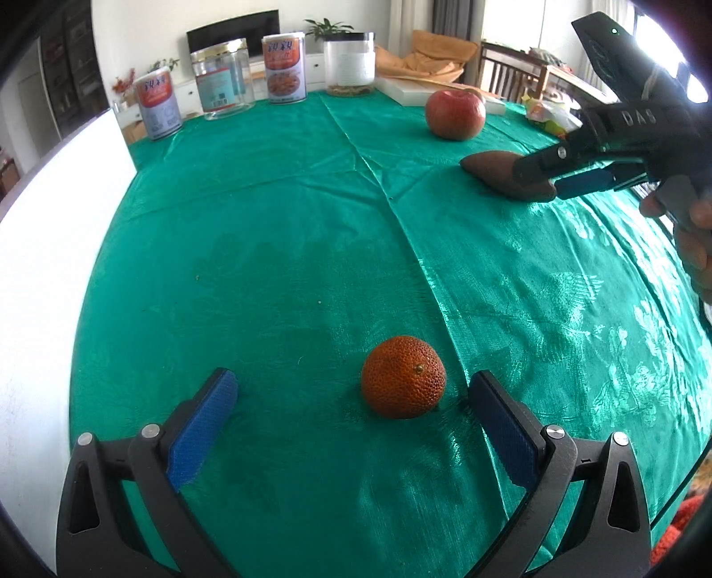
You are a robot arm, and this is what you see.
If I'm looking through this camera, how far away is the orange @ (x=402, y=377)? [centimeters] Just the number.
8.9
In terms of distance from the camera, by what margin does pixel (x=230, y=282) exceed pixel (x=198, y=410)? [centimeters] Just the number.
6.6
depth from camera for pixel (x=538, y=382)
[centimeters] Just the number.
10.9
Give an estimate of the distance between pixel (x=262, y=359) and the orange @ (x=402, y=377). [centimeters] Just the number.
6.5
